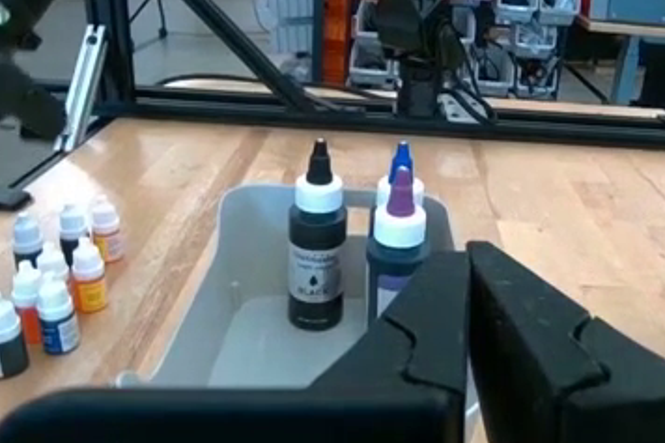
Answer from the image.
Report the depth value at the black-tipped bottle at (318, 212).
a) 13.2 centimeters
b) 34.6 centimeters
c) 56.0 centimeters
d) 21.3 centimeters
b
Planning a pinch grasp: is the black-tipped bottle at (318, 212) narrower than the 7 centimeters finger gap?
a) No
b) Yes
b
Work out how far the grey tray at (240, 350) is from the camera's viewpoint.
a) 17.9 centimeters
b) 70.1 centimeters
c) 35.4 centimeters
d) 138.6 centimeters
c
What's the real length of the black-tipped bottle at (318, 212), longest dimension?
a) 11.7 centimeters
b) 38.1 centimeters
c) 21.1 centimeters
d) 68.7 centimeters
a
